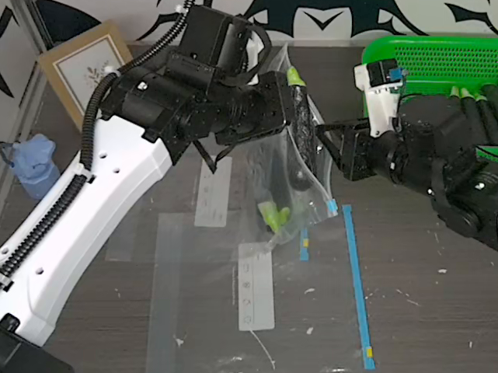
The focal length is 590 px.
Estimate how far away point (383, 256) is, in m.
0.935
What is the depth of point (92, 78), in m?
1.031
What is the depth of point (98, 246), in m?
0.476
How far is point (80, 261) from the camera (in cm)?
46.3
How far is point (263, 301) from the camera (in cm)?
89.5
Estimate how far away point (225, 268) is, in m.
0.928
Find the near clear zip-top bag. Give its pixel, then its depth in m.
(230, 295), 0.897 m
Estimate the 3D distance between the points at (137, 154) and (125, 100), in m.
0.059
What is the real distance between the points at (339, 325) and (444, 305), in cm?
16.4
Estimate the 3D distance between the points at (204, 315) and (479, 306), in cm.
41.4
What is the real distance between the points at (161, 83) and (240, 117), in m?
0.116
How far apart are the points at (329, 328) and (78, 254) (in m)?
0.516
